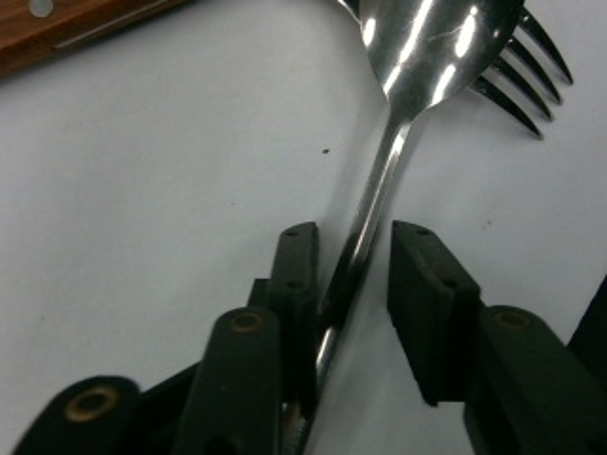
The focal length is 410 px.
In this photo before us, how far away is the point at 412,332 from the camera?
80 millimetres

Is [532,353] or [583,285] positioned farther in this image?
[583,285]

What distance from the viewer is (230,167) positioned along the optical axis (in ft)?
0.365

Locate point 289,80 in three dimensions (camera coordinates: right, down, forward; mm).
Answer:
(-4, -39, 109)

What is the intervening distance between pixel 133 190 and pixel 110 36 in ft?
0.136

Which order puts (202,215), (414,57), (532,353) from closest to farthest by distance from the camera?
(532,353) → (414,57) → (202,215)

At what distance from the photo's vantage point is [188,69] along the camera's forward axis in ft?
0.364

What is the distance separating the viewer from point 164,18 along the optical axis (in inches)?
4.35

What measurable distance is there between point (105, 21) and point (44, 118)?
3.2 centimetres

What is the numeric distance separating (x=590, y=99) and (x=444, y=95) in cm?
4.8

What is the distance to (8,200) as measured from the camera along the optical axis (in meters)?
0.115

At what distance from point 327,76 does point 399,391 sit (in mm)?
87

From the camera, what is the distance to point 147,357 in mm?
115

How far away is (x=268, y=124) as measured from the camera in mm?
110

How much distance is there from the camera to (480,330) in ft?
0.216

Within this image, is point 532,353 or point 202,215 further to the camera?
point 202,215

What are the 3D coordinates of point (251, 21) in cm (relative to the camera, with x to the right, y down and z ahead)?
(-1.4, -5.5, 10.9)

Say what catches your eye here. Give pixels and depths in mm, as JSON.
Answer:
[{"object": "fork", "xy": [535, 69], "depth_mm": 98}, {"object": "shiny spoon", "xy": [422, 57], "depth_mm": 92}]
